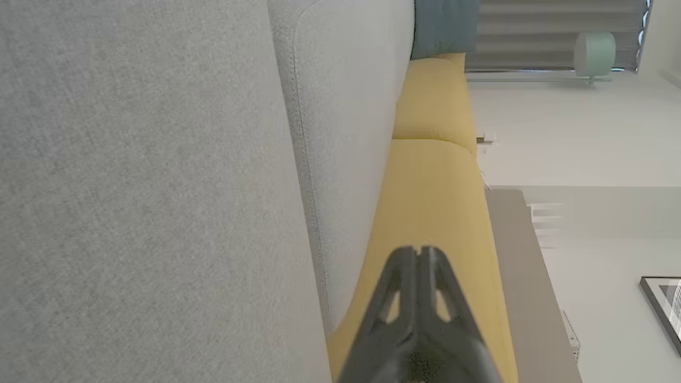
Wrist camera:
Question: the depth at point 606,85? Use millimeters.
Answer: 3243 mm.

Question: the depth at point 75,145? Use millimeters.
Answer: 182 mm.

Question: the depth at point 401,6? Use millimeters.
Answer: 1802 mm.

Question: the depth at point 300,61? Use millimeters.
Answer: 610 mm.

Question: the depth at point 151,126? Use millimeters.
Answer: 225 mm.

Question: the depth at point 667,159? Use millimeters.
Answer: 2139 mm.

